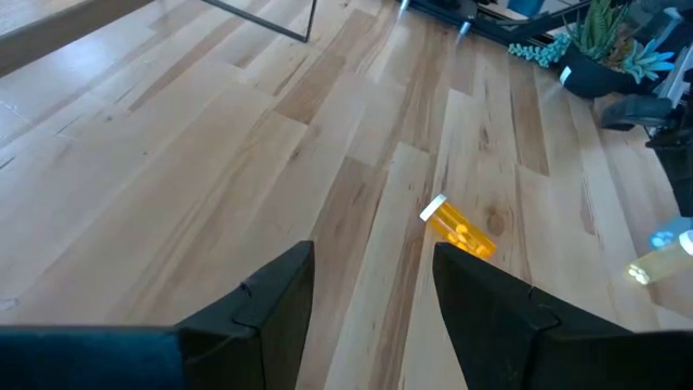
1. Depth of the spot at (672, 132) from the viewer?
33.3 cm
2. depth of the spot at (648, 35)
49.0 cm
3. Need to know the nearer one: the spot at (484, 39) or the spot at (224, 141).
the spot at (224, 141)
4. When you look at this photo, can you tell me which of the two, the spot at (601, 100) or the spot at (649, 48), is positioned farther away from the camera that took it?
the spot at (601, 100)
5. How far would I have to move to get from the spot at (174, 43) to the spot at (672, 132) in a straight line?
50.7 cm
